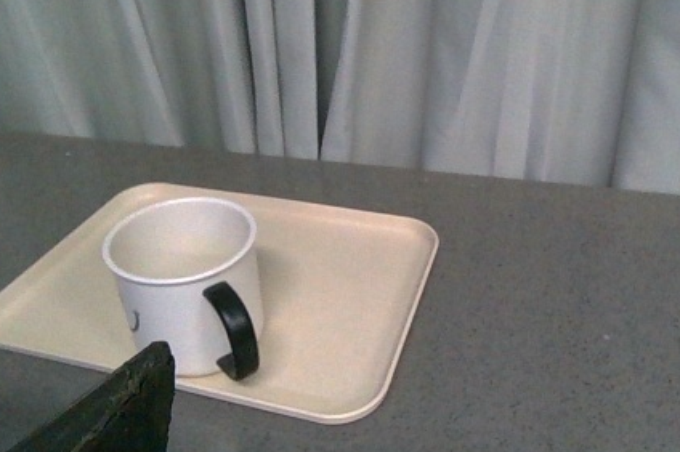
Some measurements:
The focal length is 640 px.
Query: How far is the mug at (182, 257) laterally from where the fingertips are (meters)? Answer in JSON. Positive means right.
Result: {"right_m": -0.157}
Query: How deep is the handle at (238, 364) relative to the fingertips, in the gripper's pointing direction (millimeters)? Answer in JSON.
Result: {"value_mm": 209}
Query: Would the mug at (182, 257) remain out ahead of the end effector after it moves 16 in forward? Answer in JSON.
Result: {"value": false}
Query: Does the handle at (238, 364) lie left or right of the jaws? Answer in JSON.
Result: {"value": "left"}
